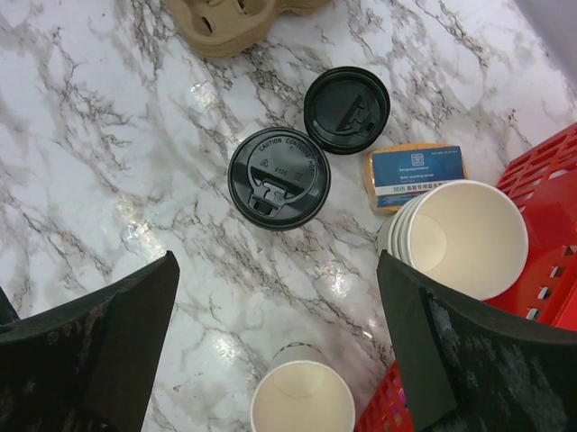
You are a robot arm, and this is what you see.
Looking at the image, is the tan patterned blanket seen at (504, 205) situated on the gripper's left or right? No tan patterned blanket in view
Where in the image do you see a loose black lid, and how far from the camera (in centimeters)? (347, 109), 39.1 cm
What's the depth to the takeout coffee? 30.1 cm
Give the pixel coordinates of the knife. Not visible
